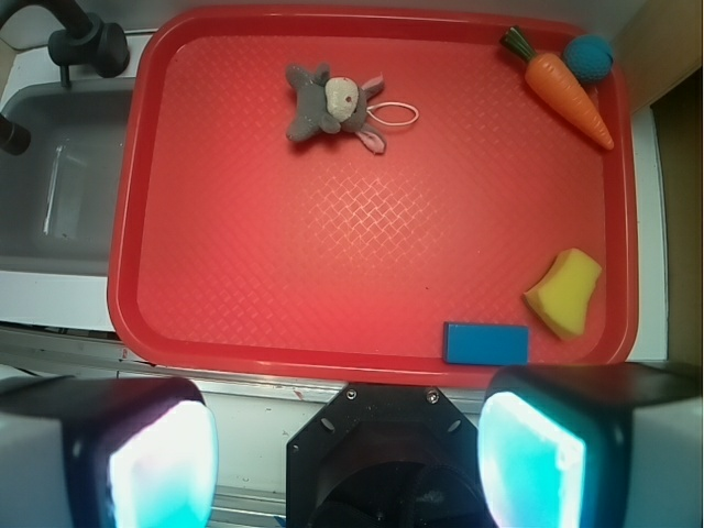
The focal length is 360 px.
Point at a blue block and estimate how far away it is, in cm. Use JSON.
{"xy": [484, 342], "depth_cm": 28.6}
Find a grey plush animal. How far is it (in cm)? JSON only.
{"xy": [327, 103], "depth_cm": 28.9}
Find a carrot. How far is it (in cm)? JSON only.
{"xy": [563, 86], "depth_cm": 29.0}
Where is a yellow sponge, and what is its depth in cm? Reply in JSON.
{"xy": [565, 293], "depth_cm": 27.4}
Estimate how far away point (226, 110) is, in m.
0.325
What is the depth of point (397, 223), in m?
0.309
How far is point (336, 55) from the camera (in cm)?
32.5
